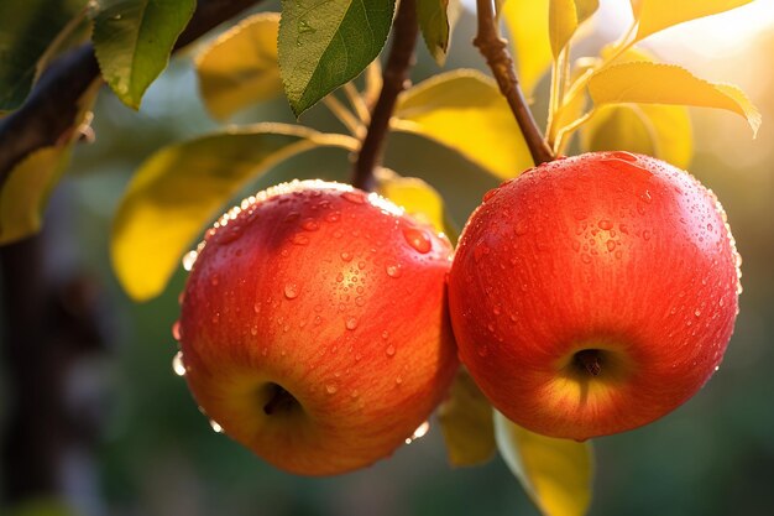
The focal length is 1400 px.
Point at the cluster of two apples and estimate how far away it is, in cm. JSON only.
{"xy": [511, 296], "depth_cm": 33.4}
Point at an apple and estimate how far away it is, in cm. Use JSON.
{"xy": [595, 293], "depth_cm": 32.8}
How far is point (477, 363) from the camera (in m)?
0.344
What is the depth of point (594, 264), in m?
0.329
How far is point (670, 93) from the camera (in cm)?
35.9
